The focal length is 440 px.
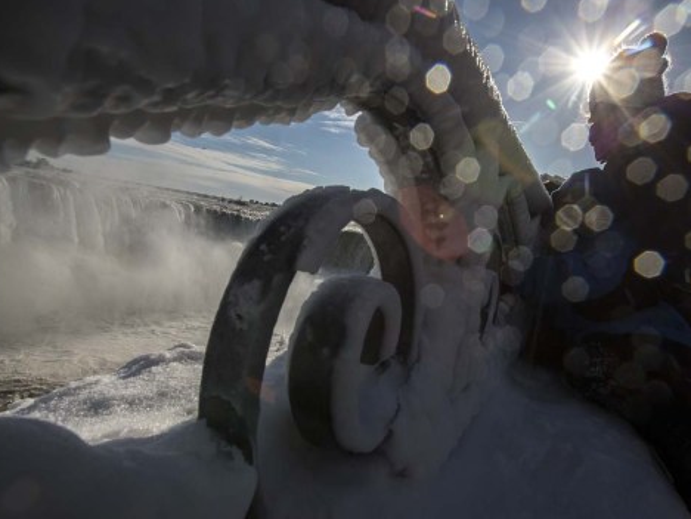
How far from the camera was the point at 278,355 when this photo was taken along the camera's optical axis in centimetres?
193

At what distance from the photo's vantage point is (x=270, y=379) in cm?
153

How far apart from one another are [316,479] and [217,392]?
1.19 ft

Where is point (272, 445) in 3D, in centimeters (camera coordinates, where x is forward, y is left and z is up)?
(114, 18, -48)

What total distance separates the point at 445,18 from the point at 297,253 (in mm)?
879

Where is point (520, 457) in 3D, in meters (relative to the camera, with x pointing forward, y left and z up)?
(1.65, -0.69, -0.78)

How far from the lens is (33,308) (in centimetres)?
837

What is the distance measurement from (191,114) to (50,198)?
1294cm

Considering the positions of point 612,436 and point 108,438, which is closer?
point 108,438

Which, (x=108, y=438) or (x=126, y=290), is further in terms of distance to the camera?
(x=126, y=290)

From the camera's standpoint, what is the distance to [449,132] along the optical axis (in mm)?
1516

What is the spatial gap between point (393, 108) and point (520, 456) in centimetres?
139

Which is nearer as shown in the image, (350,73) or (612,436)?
(350,73)

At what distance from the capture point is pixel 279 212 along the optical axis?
1.07 m

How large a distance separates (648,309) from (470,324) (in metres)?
1.31

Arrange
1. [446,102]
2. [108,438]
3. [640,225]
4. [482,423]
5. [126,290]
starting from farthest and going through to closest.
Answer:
1. [126,290]
2. [640,225]
3. [482,423]
4. [446,102]
5. [108,438]

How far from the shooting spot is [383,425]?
4.04 ft

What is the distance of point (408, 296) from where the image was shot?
1.42 meters

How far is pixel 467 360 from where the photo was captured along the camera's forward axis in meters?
1.74

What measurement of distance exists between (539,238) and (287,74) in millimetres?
2433

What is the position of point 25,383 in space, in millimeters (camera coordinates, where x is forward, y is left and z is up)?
(4872, 3299, -1296)

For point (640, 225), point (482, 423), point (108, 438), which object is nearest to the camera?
point (108, 438)

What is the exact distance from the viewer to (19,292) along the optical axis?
894 centimetres
